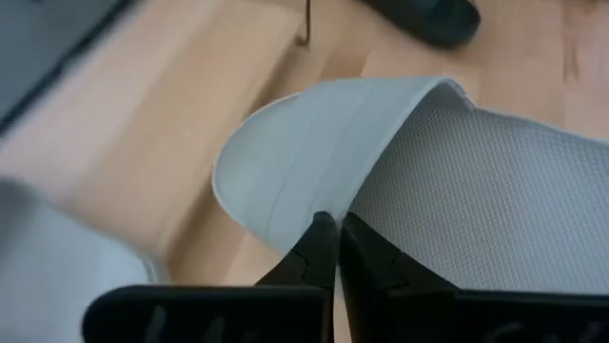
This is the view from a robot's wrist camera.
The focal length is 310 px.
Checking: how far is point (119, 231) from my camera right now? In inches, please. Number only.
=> 9.6
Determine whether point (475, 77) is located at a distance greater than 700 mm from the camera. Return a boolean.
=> false
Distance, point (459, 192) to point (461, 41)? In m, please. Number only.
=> 0.345
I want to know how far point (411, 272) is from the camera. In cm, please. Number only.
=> 6.4
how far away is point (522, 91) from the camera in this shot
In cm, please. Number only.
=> 36.7
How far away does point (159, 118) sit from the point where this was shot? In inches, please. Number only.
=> 11.6
